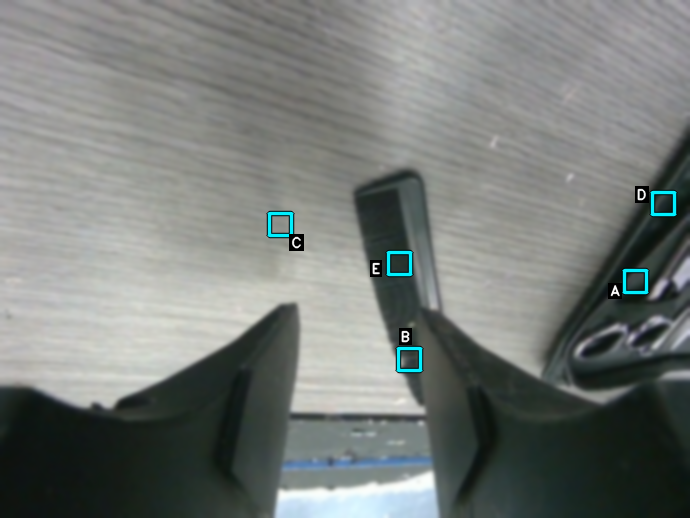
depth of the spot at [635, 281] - 7.3 inches
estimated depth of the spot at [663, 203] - 6.0 inches
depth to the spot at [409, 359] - 8.6 inches
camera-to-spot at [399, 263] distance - 6.5 inches
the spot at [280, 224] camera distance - 5.6 inches
